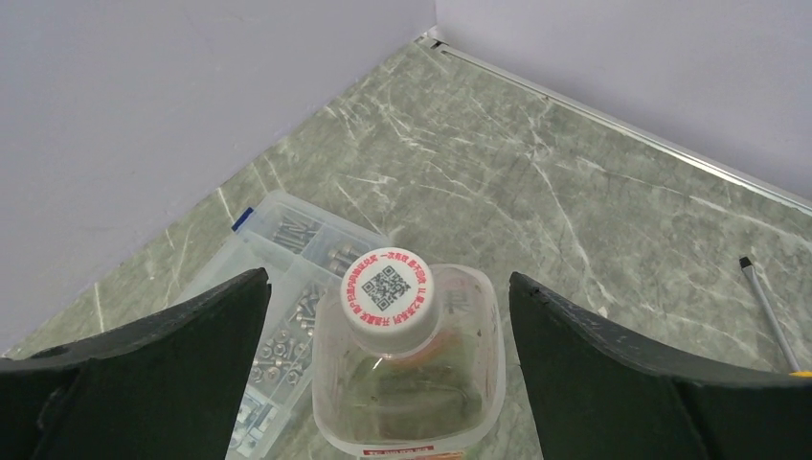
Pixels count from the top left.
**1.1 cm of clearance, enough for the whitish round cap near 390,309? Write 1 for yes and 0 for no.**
0

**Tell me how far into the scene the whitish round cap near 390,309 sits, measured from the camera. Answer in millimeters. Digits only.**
121

